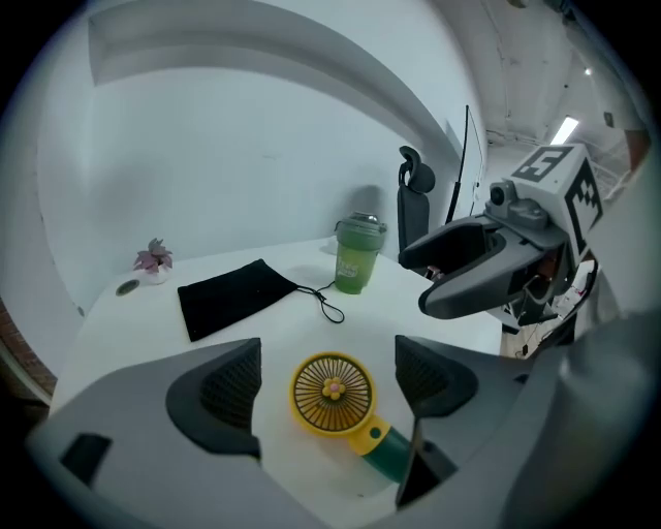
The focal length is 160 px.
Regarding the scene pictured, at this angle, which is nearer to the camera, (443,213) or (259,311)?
(259,311)

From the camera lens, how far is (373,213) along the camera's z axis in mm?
854

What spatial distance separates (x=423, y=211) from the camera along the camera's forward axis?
0.671m

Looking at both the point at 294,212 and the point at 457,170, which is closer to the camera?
the point at 294,212

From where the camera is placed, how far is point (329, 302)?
27.9cm

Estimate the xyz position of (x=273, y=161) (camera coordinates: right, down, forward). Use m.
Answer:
(-0.186, -0.332, 0.440)

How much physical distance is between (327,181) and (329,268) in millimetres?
401

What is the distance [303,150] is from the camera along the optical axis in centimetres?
47.8

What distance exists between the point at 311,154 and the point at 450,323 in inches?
25.62

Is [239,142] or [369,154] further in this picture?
[369,154]

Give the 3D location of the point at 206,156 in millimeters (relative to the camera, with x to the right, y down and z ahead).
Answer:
(-348, -300, 316)

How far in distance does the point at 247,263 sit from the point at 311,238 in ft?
1.136

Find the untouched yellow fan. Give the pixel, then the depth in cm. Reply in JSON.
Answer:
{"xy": [334, 393], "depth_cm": 10.9}

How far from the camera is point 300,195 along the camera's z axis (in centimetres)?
55.2

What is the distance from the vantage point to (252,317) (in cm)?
22.2

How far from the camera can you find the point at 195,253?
40.5 centimetres

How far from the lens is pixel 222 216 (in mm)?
419

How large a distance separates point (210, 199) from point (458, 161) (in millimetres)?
2037
